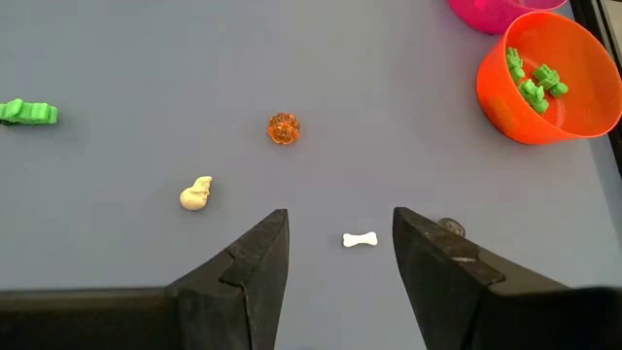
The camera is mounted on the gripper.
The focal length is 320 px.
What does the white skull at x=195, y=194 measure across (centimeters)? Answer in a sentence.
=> The breadth of the white skull at x=195, y=194 is about 1.5 centimeters.
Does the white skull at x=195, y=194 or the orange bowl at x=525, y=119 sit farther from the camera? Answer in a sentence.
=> Between the white skull at x=195, y=194 and the orange bowl at x=525, y=119, the object deeper in the scene is the orange bowl.
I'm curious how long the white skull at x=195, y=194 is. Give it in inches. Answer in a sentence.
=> Physically, the white skull at x=195, y=194 is about 0.8 inches in length.
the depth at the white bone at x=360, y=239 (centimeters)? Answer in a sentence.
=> The white bone at x=360, y=239 lies at roughly 22.2 centimeters from the camera.
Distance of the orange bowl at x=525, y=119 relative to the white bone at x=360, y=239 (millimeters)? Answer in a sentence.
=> From the white bone at x=360, y=239 to the orange bowl at x=525, y=119 it is 166 millimeters.
